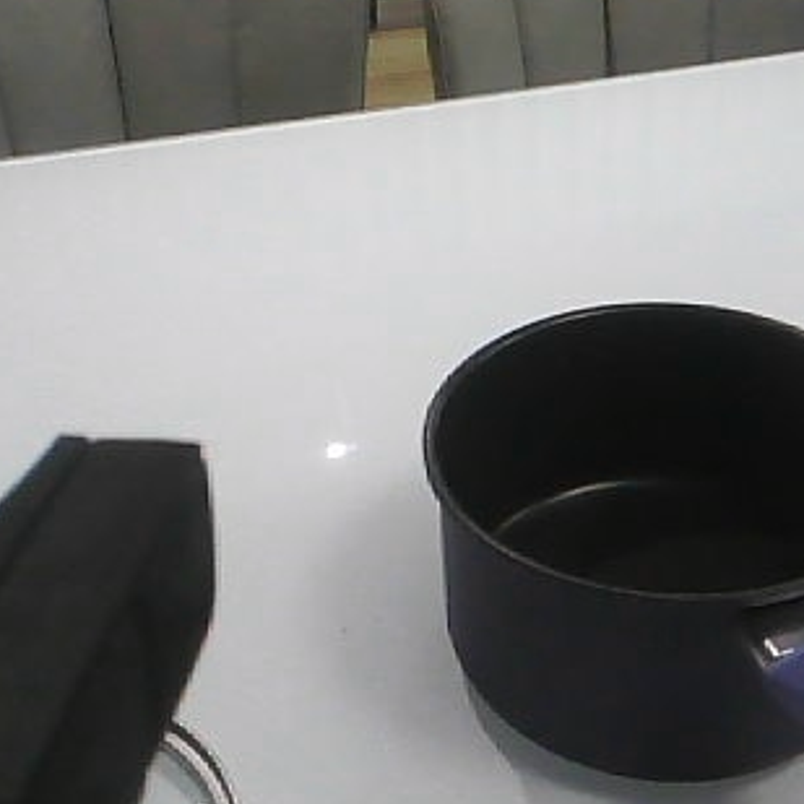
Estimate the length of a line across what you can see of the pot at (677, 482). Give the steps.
Actual size ≈ 17.6 cm
Edge pixels: (657, 305), (712, 775)
Size in the image = √((712 - 657)² + (775 - 305)²) = 473 px
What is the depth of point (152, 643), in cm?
9.2
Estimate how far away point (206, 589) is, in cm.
10.6
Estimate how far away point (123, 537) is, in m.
0.093
